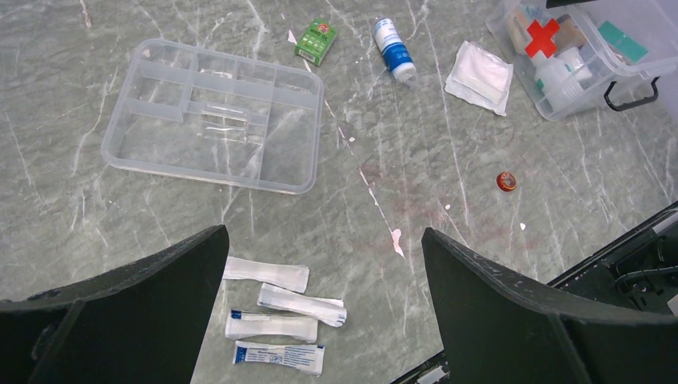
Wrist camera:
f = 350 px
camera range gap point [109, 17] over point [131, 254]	8 centimeters.
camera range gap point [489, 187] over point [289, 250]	9 centimeters.
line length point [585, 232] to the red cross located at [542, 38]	28 centimeters.
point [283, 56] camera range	44 centimeters.
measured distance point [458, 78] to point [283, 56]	25 centimeters.
